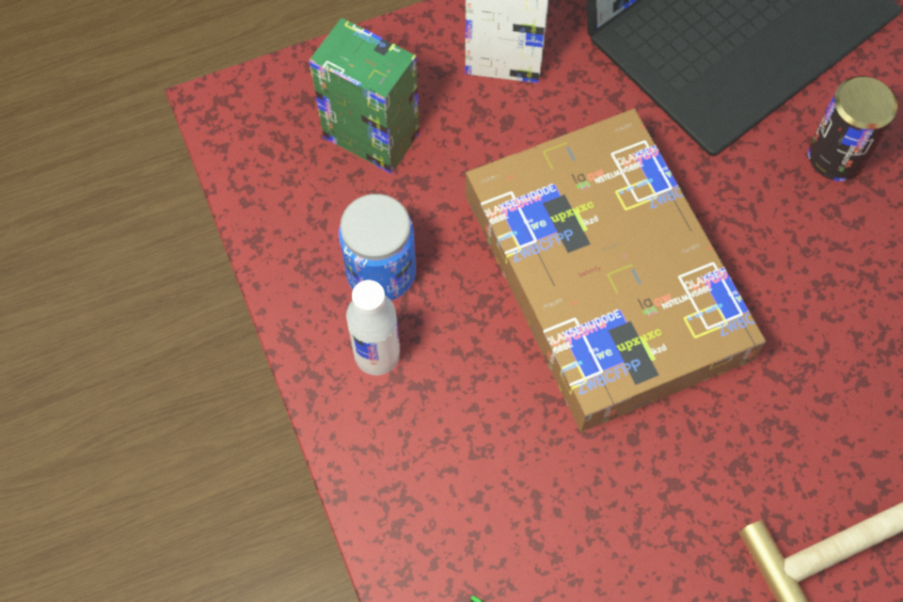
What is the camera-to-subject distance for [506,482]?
52.75 inches

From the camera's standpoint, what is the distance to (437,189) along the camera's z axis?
58.09 inches

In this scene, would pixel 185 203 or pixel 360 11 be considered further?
pixel 360 11

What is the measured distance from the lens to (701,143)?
148.7cm

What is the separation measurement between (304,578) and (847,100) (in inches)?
50.33

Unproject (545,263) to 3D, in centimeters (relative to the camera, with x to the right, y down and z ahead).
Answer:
(9.9, -3.9, 137.6)

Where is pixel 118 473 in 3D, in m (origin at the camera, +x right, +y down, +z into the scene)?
(-0.588, 0.304, 2.298)

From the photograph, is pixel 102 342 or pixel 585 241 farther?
pixel 102 342

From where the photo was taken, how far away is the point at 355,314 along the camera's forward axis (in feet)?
4.18

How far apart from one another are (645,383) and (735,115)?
36.9 cm

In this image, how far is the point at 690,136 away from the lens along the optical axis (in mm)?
1497

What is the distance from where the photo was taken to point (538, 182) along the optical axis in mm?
1414

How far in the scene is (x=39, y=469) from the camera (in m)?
2.30

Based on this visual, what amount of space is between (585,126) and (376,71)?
0.28 m

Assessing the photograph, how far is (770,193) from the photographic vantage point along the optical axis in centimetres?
147.2

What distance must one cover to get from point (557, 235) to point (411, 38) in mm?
337

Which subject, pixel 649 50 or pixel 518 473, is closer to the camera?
pixel 518 473
